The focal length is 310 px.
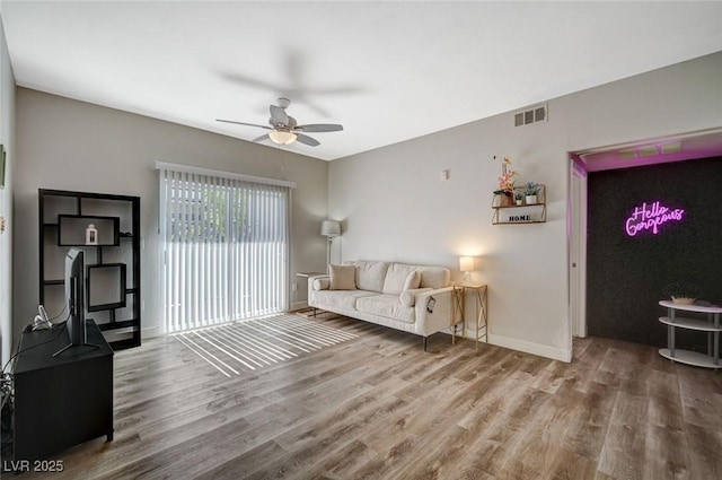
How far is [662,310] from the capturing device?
12.8 feet

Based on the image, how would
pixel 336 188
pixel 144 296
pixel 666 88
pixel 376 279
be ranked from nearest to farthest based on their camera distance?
1. pixel 666 88
2. pixel 144 296
3. pixel 376 279
4. pixel 336 188

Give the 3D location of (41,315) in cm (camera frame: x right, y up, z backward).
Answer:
(-266, -63, -257)

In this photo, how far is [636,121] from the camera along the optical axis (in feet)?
9.98

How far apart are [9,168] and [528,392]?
500cm

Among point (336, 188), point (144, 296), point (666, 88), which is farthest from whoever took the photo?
point (336, 188)

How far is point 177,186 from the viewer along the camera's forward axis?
14.1ft

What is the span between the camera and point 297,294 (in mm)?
5820

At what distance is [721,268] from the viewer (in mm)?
3512

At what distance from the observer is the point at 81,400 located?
195 centimetres

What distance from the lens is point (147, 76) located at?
3.09m

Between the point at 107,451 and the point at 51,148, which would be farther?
the point at 51,148

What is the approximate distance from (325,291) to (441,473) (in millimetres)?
3362

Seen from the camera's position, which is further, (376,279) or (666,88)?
(376,279)

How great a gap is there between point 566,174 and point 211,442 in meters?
4.11

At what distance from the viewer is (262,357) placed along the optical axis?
349 centimetres

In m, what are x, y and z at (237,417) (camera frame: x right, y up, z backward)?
(-0.93, -1.33, -2.32)

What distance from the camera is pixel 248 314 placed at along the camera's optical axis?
202 inches

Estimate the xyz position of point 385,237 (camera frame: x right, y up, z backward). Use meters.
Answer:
(0.42, 0.04, -5.40)

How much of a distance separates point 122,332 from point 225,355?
1501mm

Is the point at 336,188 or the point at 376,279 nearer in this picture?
the point at 376,279

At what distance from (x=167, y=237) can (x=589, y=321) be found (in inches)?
237

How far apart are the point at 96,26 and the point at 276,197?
3258 millimetres
